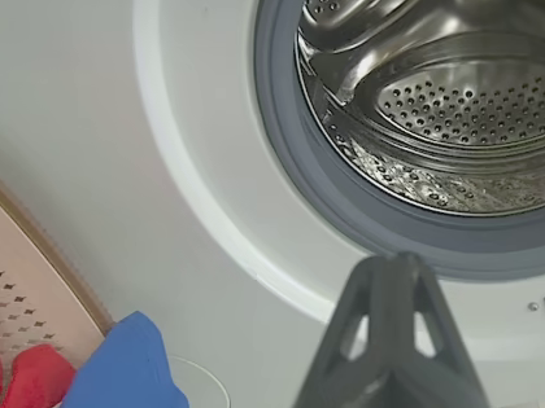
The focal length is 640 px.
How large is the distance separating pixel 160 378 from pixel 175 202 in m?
0.140

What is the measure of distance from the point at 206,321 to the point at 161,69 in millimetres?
234

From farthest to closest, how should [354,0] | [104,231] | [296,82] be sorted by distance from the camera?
[354,0] → [104,231] → [296,82]

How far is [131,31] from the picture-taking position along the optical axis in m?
0.476

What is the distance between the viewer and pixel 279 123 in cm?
50.3

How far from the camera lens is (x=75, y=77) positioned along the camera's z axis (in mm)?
508

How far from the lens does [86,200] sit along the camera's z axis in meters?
0.568

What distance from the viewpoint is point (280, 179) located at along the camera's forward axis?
1.726ft

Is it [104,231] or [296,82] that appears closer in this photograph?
[296,82]

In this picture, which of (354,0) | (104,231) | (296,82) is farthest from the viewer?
(354,0)

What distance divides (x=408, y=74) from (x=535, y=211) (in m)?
0.379

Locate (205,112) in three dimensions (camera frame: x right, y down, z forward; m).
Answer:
(-0.049, -0.070, 0.514)

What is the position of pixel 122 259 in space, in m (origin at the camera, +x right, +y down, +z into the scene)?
(-0.127, 0.049, 0.593)

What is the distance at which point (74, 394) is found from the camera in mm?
472

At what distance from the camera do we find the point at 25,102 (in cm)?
53.4

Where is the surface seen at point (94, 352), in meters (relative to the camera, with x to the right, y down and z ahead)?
(-0.126, 0.108, 0.494)

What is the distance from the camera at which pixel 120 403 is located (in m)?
0.490

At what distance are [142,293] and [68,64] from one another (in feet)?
0.697

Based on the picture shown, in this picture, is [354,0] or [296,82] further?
[354,0]

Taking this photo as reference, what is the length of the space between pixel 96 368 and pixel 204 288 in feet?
0.414

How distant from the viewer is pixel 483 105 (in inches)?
32.13

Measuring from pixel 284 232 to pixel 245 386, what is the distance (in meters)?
0.186

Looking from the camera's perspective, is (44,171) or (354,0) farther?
(354,0)
